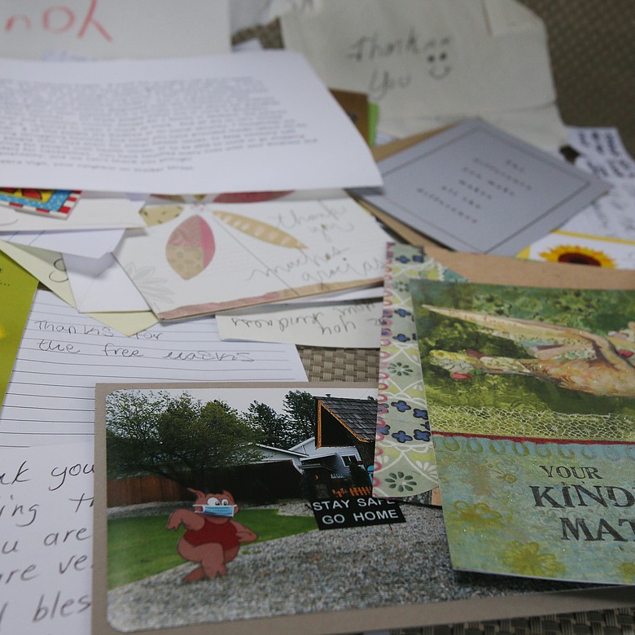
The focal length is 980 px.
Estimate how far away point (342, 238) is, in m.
0.48
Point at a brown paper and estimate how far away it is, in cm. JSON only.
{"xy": [549, 271], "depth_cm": 47.8}
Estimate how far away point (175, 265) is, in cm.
44.6
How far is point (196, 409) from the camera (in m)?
0.38
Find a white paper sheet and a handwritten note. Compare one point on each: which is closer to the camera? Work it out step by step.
White paper sheet: at (140, 123), depth ≈ 49.3 cm
Handwritten note: at (115, 357), depth ≈ 40.8 cm
Comparison: 40.8 < 49.3
Closer: handwritten note
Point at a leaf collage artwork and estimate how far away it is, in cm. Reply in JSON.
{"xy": [251, 251], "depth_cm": 46.1}
